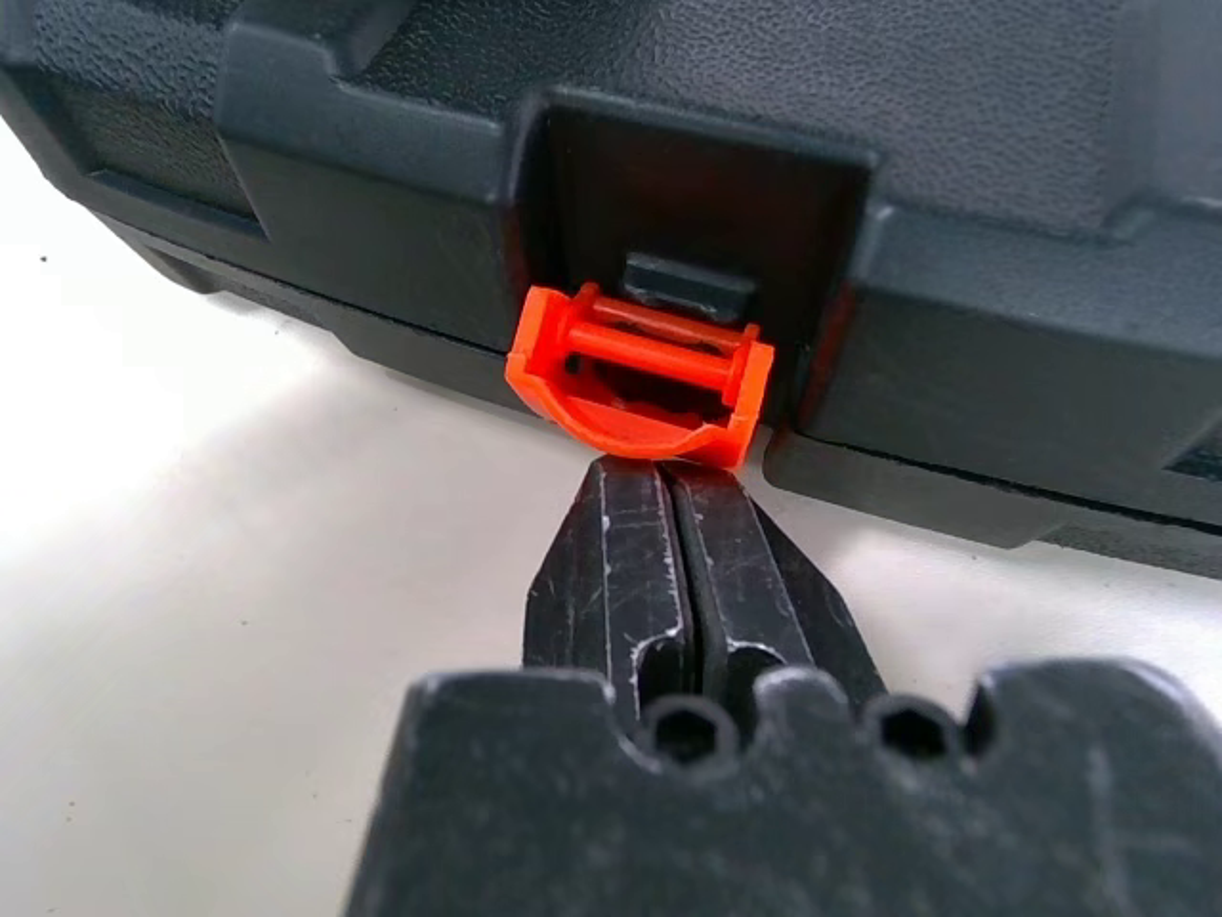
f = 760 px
Operator: Along its longest axis, how long is the orange latch?
Robot: The maximum extent of the orange latch is roughly 2.7 centimeters.
Operator: How far into the scene is the orange latch, counting from the camera?
Robot: In camera coordinates, the orange latch has a depth of 8.6 centimeters.
Operator: What would you say the width of the orange latch is?
Robot: The orange latch is roughly 1.7 centimeters across.
